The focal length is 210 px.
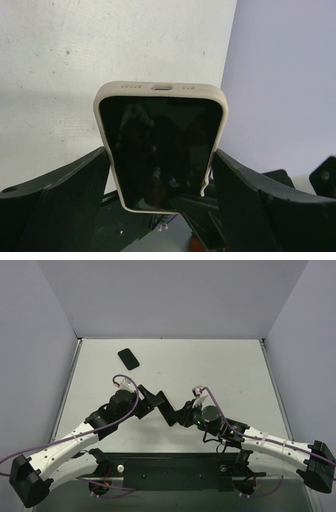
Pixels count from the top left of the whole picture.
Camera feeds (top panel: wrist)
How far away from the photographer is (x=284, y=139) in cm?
69.3

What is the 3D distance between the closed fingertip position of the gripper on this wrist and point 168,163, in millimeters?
11

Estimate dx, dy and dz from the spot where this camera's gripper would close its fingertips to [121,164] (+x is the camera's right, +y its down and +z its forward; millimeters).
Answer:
(-28, 9, 1)

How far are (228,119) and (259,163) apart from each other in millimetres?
194

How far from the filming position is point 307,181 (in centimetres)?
67.4

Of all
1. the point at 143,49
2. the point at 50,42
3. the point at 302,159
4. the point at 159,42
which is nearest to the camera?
the point at 50,42

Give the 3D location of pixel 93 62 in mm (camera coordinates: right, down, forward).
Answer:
(-104, -92, 289)

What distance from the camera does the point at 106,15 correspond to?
11.36 inches

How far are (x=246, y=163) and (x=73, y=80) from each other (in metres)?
0.672

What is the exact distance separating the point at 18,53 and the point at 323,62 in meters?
0.762

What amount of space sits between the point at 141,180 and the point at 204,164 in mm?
51

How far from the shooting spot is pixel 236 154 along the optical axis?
30.55 inches

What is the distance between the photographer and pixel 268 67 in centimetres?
69.2

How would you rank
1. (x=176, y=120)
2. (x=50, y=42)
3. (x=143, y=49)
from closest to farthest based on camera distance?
(x=176, y=120)
(x=50, y=42)
(x=143, y=49)

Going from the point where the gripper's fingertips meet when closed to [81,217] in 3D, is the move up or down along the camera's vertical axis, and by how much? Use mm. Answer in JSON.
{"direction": "down", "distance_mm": 27}

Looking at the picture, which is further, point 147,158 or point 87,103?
point 87,103

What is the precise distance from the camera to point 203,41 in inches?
21.56

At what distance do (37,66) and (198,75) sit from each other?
0.417m

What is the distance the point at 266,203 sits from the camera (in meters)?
0.065

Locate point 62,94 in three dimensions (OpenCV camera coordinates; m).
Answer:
(-0.133, -0.044, 0.263)

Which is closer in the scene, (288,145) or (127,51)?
(127,51)

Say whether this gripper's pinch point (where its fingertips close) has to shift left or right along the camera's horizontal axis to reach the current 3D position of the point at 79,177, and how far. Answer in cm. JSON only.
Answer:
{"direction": "left", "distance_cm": 3.7}

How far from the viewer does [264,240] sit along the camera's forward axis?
0.227 feet

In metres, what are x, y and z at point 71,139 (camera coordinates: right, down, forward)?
(-0.134, 0.015, 0.287)

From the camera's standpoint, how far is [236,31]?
732 millimetres

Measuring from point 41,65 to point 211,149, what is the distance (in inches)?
8.50

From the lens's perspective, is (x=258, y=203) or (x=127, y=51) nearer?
(x=258, y=203)
